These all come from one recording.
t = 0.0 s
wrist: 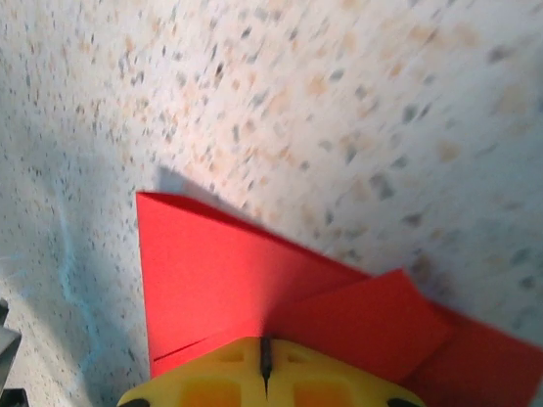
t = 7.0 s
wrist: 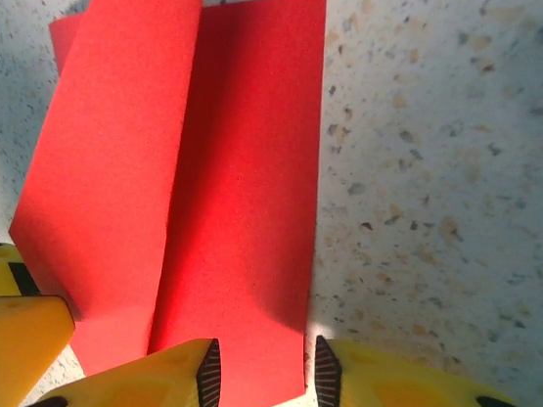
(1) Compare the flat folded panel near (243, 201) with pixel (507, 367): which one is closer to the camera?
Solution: pixel (507, 367)
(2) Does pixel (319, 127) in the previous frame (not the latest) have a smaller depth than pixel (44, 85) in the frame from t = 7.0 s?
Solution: yes
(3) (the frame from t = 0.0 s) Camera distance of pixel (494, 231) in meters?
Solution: 0.057 m
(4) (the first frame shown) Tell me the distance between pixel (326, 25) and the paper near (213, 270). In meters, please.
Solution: 0.062 m
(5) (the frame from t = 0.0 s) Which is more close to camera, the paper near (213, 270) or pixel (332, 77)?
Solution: pixel (332, 77)
